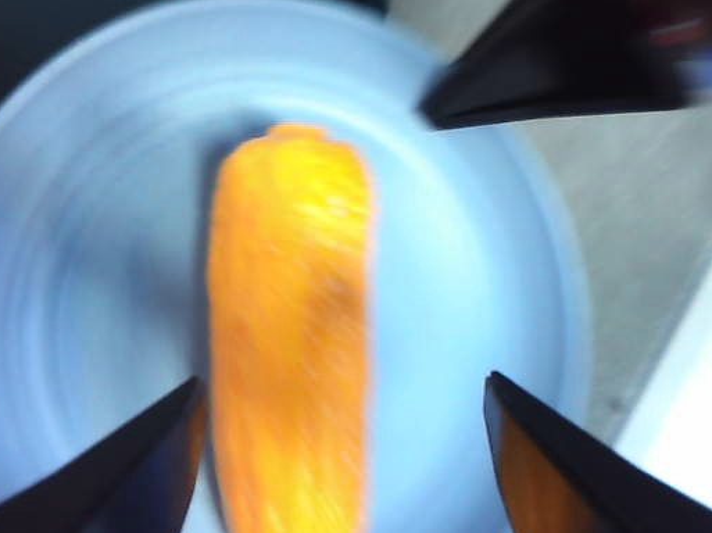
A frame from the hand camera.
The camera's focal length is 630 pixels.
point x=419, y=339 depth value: 24.7cm
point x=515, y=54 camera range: 19.1cm
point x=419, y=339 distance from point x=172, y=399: 14.8cm
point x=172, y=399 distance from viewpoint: 11.1cm
